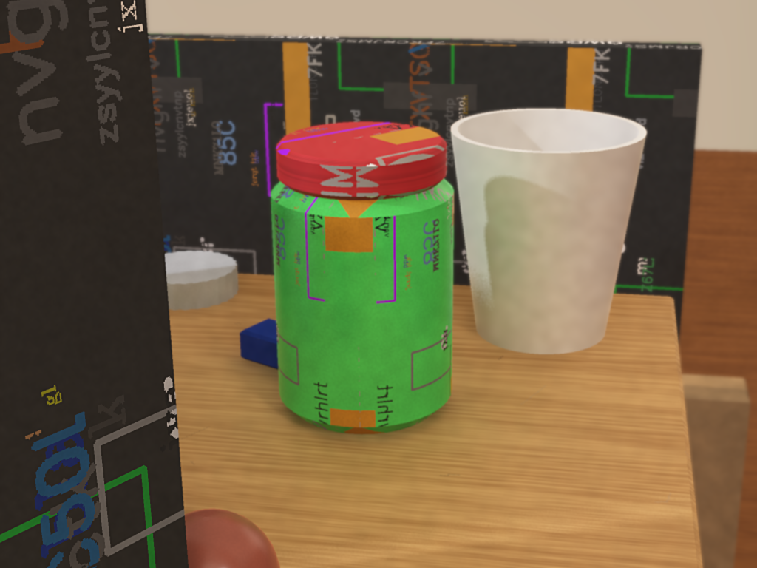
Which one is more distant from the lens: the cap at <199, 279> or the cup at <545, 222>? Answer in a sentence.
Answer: That would be the cap.
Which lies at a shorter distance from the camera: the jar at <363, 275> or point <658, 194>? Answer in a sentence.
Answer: That's the jar at <363, 275>.
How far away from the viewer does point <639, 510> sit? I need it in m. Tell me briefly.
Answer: Approximately 0.419 m.
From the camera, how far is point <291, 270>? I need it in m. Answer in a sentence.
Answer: Point <291, 270> sits about 0.458 m away.
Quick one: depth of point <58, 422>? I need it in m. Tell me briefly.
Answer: Approximately 0.273 m.
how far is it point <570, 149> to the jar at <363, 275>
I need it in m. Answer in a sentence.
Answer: They're about 0.173 m apart.
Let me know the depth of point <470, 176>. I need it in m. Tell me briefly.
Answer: Estimated at 0.526 m.
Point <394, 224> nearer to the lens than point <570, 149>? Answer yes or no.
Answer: Yes
